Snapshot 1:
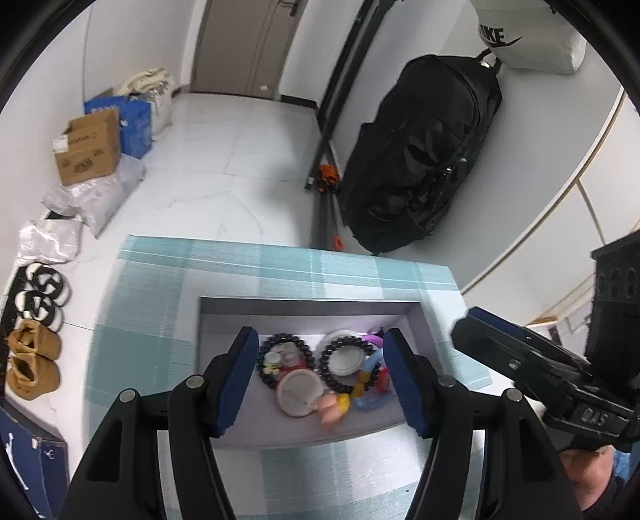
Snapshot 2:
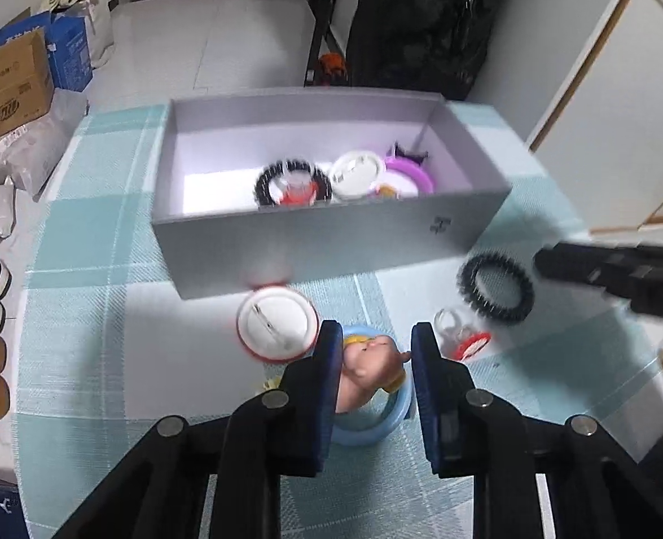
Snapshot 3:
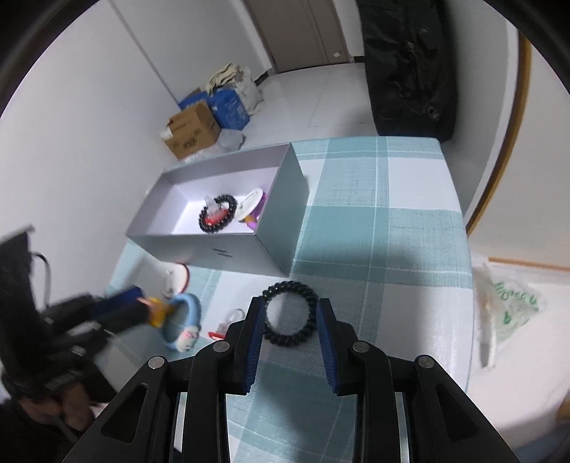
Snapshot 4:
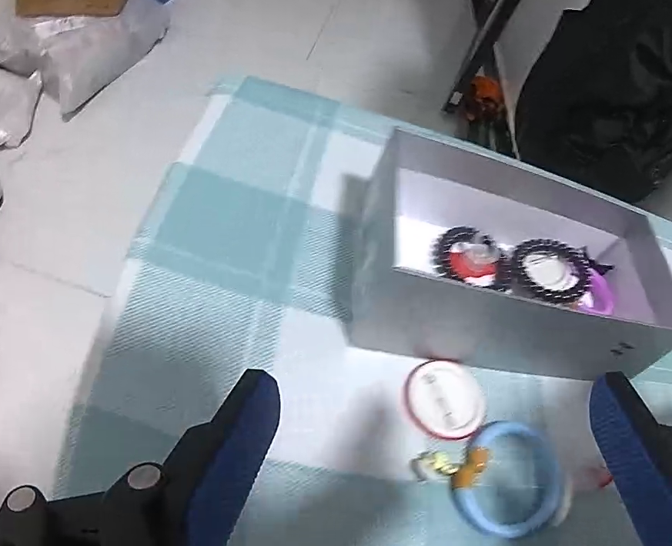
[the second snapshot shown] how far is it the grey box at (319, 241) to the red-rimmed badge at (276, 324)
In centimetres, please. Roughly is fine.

5 cm

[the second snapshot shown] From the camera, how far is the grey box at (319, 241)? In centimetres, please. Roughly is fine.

That's 16 cm.

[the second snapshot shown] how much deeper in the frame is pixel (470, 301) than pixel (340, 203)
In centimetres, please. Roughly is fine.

Pixel (470, 301) is 6 cm farther back.

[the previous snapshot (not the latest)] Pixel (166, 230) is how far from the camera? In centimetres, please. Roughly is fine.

26 cm from the camera.

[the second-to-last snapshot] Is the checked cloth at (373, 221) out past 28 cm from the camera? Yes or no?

No.

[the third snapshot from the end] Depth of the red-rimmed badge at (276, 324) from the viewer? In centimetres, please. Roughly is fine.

Maybe 18 cm.

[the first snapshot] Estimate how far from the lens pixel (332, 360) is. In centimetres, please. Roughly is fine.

20 cm.

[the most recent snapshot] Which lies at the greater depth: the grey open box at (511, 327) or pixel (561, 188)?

Probably pixel (561, 188).

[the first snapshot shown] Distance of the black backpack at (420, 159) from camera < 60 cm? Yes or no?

Yes.

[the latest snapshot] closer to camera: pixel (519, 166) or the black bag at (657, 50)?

Closer: pixel (519, 166)

